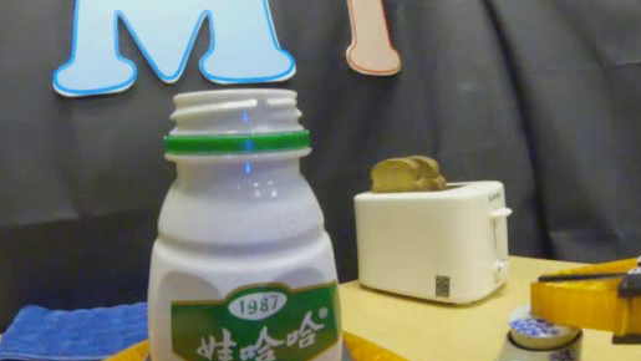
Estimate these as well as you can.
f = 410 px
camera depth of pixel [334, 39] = 0.70 m
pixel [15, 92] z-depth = 0.42 m
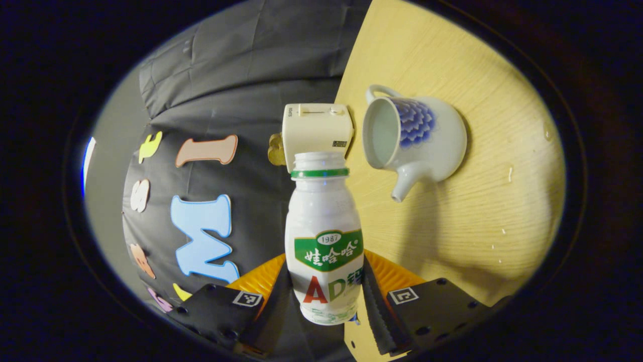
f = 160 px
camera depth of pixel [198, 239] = 0.42 m
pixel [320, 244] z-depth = 0.08 m
